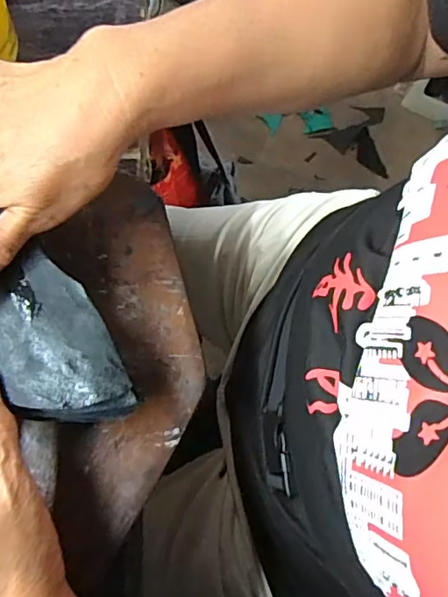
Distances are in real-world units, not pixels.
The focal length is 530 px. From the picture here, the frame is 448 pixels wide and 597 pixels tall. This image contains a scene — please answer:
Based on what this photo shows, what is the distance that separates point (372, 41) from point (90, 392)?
237mm

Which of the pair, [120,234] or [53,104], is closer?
[53,104]

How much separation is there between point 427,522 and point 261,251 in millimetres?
340

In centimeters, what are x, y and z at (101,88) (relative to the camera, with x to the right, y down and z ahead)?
(-5.8, -9.8, 24.6)

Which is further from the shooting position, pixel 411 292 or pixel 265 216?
pixel 265 216

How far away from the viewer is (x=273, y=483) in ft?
1.065

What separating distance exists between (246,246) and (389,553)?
349mm

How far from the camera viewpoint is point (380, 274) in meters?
0.279

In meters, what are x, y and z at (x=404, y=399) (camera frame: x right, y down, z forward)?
(0.073, 0.041, 0.217)

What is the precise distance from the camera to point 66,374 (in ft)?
0.848

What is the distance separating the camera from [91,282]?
1.053ft

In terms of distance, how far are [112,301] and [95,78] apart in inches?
5.00

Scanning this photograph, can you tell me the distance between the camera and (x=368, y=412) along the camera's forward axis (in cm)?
23.5

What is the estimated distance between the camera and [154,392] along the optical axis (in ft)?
0.986

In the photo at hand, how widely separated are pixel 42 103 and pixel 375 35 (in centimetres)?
17.8

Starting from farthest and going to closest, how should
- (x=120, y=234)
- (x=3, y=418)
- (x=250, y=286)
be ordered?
1. (x=250, y=286)
2. (x=120, y=234)
3. (x=3, y=418)

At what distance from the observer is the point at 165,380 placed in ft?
0.995

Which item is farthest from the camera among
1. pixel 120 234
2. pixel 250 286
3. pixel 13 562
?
pixel 250 286

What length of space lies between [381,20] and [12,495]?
0.299 metres

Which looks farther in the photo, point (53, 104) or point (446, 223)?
point (53, 104)

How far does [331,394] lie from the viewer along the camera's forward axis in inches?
10.91

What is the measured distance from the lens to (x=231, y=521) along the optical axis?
1.471 ft

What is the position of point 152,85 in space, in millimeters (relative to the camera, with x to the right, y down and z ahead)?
(-35, -101, 252)
